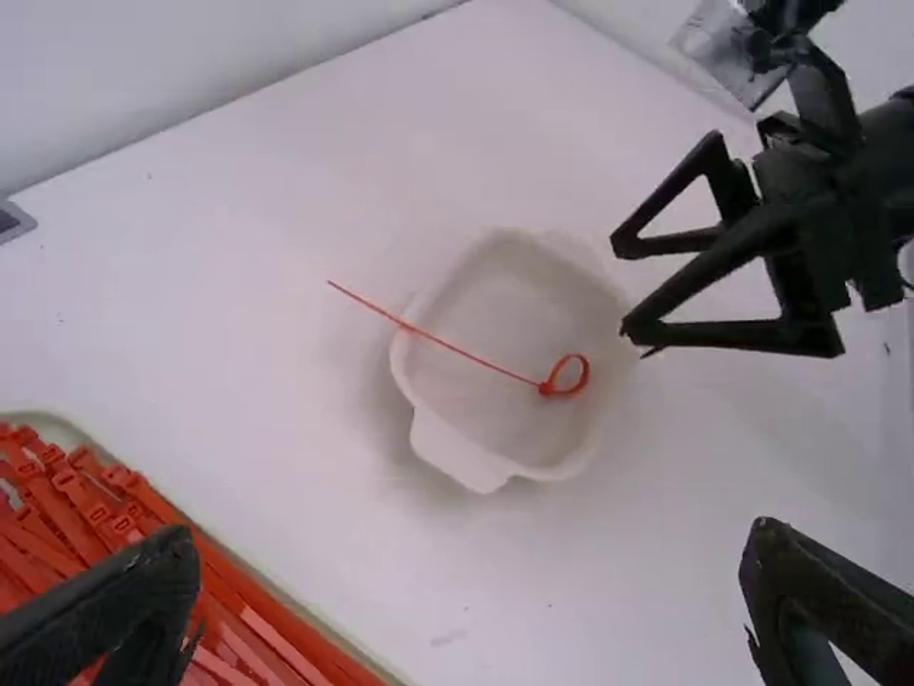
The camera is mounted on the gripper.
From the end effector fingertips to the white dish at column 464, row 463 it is 21 cm.
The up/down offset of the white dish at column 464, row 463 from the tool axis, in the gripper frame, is 11 cm down.
